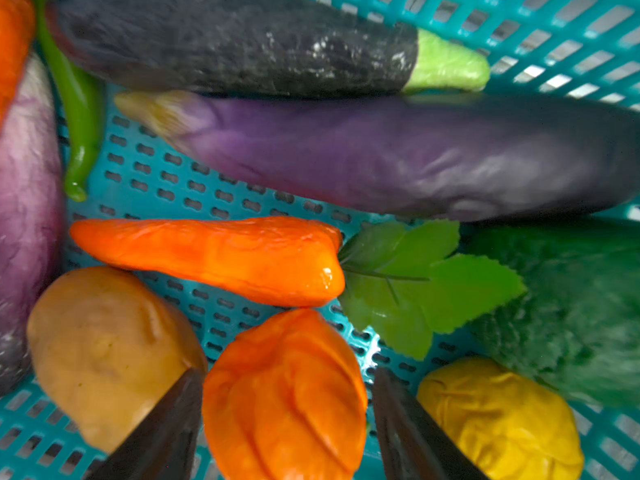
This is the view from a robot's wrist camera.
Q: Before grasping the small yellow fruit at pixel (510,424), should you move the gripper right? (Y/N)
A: Y
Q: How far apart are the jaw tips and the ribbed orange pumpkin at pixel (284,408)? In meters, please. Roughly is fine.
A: 0.01
